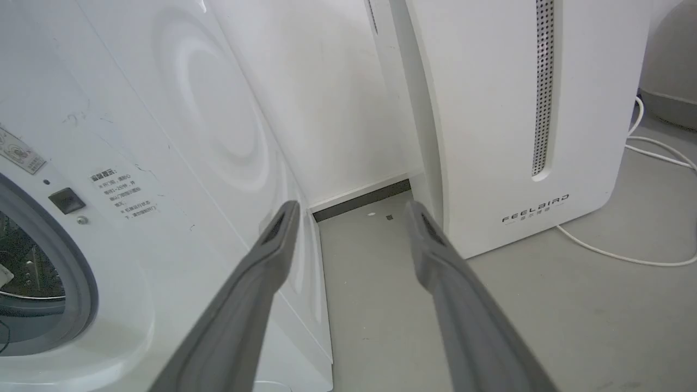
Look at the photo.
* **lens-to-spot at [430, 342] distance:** 50.1 cm
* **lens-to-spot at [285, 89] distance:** 68.7 cm
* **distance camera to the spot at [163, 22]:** 32.4 cm
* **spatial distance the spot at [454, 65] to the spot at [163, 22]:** 38.0 cm
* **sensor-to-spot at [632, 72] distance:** 40.0 cm
